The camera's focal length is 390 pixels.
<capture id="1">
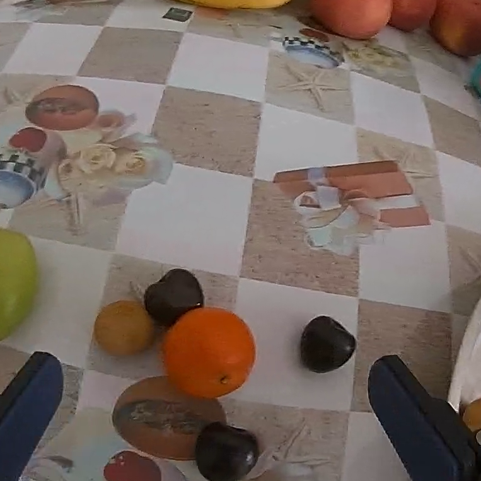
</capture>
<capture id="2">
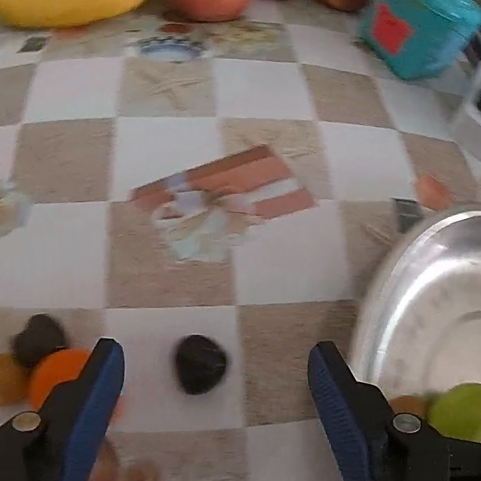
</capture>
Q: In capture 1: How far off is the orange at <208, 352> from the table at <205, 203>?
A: 3.6 in
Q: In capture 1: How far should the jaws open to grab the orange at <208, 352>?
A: 1.5 in
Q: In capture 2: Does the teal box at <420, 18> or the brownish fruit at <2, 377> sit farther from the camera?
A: the teal box
